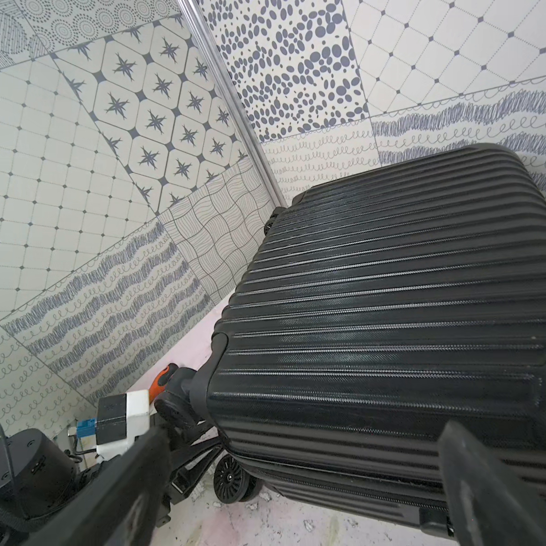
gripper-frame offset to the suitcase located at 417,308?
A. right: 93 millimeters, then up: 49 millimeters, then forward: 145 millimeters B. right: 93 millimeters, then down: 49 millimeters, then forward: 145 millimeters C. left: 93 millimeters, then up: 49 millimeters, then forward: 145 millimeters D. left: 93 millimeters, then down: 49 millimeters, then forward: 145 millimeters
B.

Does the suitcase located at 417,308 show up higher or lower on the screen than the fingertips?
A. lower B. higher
B.

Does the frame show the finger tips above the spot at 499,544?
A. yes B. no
A.

